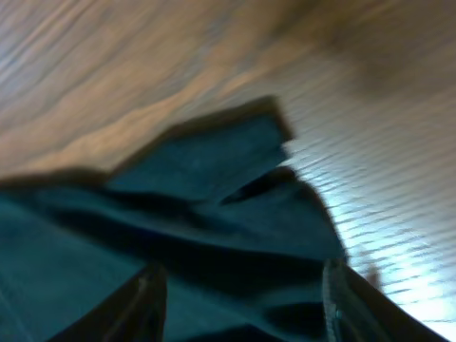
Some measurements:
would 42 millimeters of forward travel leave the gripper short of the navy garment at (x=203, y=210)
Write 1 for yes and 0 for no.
1
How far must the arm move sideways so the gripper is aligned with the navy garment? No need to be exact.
Roughly 23 millimeters left for the navy garment.
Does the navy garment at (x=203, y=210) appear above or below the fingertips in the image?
In the image, the navy garment at (x=203, y=210) is above the fingertips.
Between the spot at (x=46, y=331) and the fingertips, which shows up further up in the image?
The fingertips are further up in the image.
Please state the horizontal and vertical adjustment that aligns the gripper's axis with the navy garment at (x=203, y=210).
You'd move 23 millimeters left and 25 millimeters down.
